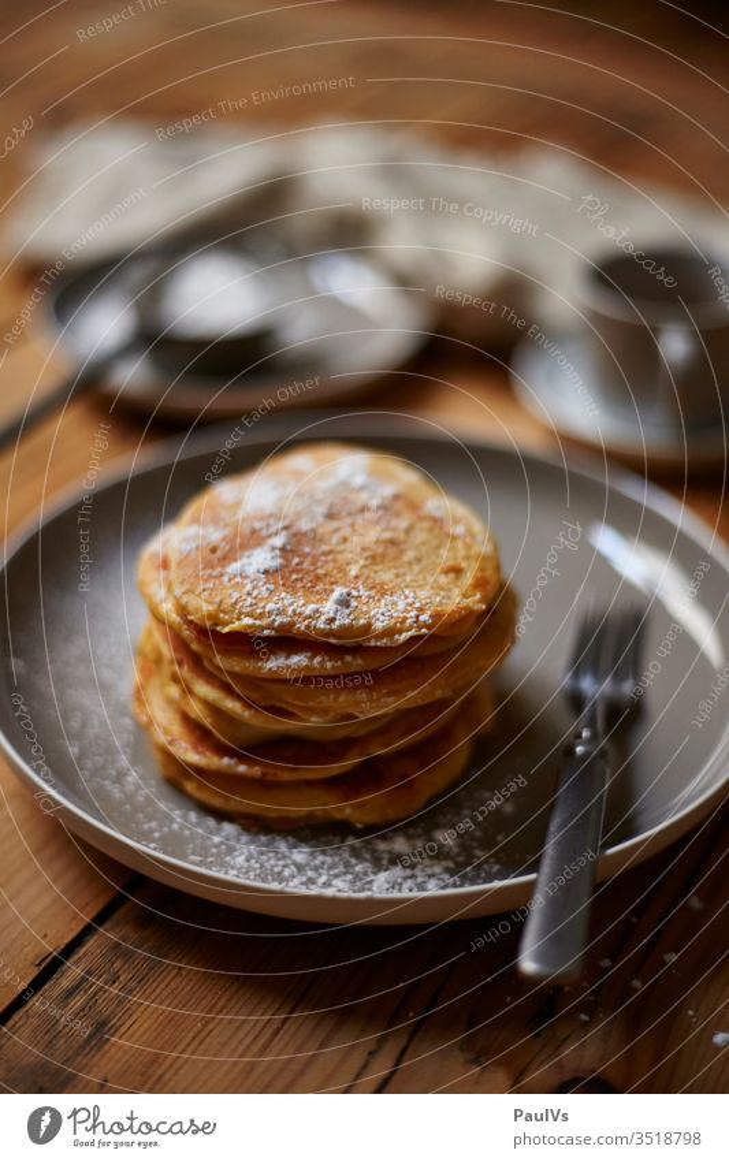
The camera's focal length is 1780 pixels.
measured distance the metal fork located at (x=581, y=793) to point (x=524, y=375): 291mm
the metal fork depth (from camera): 521mm
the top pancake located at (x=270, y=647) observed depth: 526mm
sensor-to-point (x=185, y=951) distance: 506mm
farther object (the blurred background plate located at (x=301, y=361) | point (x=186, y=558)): The blurred background plate located at (x=301, y=361)
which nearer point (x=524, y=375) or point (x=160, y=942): Point (x=160, y=942)
